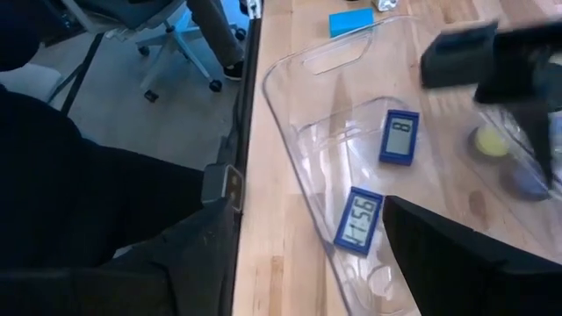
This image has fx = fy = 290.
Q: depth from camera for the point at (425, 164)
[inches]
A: About 12.4 inches
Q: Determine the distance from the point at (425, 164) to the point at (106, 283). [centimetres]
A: About 32.8 centimetres
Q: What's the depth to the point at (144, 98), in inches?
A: About 65.8 inches
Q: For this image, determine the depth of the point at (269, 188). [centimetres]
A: About 33.8 centimetres
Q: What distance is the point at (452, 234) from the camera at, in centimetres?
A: About 7.3 centimetres
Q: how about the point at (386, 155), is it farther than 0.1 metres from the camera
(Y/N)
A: Y
